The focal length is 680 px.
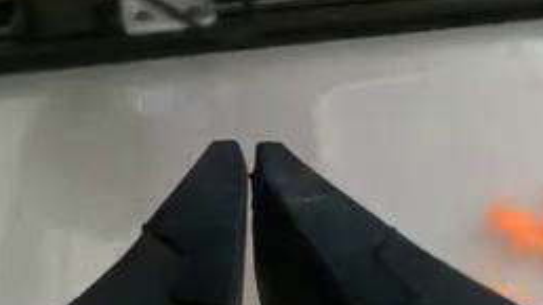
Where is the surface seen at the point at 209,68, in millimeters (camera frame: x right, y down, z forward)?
(-36, -48, 388)

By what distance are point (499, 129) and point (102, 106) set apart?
0.203 metres

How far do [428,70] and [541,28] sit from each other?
0.270ft

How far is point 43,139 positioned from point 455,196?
0.659ft

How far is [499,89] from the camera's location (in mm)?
375

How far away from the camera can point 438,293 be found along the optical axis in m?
0.067

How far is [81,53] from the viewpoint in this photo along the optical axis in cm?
38.2

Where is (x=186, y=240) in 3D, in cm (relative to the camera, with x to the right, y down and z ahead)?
(-0.9, 0.9, 7.4)

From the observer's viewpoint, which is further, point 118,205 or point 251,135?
point 251,135

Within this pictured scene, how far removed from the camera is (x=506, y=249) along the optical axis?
30.1 cm

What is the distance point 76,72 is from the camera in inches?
15.18

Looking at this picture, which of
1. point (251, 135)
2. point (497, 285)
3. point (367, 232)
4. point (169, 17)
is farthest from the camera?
point (169, 17)

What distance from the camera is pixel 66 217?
0.308 meters

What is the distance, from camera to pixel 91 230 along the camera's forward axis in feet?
0.995

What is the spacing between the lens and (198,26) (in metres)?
0.387

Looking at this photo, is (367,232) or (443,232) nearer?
(367,232)

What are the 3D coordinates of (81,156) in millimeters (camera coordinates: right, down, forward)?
(-95, 2, 336)

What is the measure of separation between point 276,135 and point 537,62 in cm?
15.5

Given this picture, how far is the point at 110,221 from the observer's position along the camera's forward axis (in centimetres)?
30.7

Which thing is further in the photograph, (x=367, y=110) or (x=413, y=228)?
(x=367, y=110)

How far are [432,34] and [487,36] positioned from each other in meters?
0.030

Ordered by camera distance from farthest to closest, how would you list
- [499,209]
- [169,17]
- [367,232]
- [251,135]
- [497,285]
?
[169,17] → [251,135] → [499,209] → [497,285] → [367,232]
